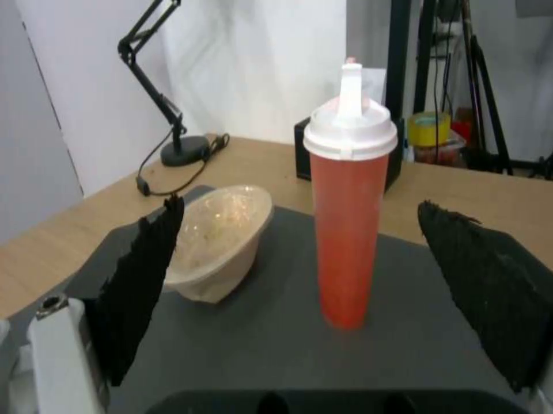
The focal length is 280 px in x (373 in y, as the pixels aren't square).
What is the distance between the camera and the point at (x=157, y=16)?
About 1.008 m
For this image, determine the depth of the point at (x=321, y=155).
About 0.250 m
How far apart, point to point, are the cup located at (x=348, y=231) and the point at (x=478, y=357)?
About 0.179 m
0.1 m: is the cup located at (x=348, y=231) farther than that from the camera? Answer yes or no.
Yes
Of the point at (x=171, y=38) and the point at (x=478, y=357), which sits deeper in the scene?
The point at (x=171, y=38)
Calculate the distance from the point at (x=171, y=38) to the point at (x=157, y=16).
About 0.079 m
Distance between the point at (x=321, y=155) and the point at (x=158, y=266) please
About 0.181 m
